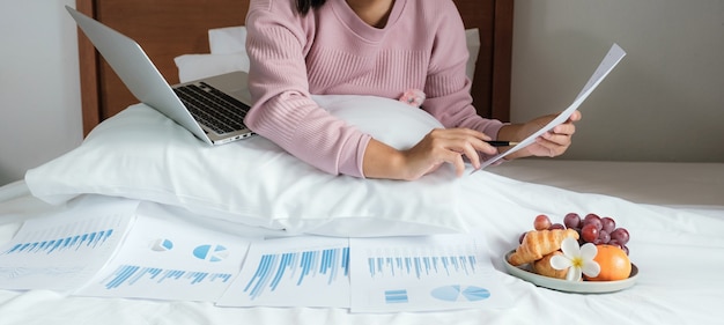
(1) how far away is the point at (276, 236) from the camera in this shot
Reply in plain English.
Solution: Maybe 189 cm.
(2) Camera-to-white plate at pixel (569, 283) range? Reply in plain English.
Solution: I'd say 167 cm.
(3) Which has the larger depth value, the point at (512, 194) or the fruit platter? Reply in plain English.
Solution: The point at (512, 194) is the more distant one.
